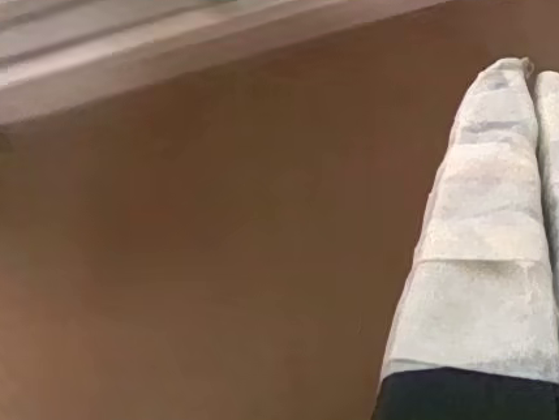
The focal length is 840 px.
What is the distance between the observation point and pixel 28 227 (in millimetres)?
953

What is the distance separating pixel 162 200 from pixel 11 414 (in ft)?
0.882

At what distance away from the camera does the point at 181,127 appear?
868 mm

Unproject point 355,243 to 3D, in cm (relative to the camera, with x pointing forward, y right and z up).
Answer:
(75.7, 7.0, -2.9)

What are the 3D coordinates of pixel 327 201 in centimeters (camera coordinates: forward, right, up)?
(77.5, 4.7, 0.8)

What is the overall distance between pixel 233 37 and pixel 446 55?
205mm

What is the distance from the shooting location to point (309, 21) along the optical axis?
77.6 centimetres

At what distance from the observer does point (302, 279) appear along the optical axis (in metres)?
0.779

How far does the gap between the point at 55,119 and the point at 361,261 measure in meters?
0.396

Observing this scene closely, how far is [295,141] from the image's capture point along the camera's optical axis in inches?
31.49

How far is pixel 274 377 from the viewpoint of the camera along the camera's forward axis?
0.784m

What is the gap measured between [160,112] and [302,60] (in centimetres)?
16.5

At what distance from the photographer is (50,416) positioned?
2.976 ft

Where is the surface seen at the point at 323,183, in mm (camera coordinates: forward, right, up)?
(779, 43, 25)

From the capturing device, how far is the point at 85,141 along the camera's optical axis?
0.929 meters

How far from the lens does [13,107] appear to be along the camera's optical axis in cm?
95.0

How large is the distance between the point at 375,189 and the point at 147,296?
258 millimetres
